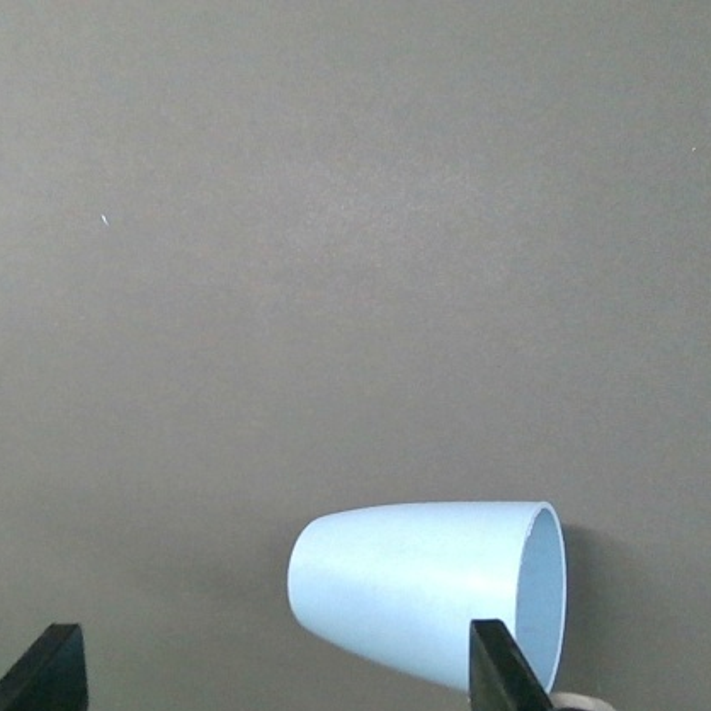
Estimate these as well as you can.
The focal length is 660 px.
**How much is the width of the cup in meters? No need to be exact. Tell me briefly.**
For the cup, the width is 0.07 m.

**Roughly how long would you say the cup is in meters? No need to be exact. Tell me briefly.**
The physical length of the cup comes to roughly 0.12 m.

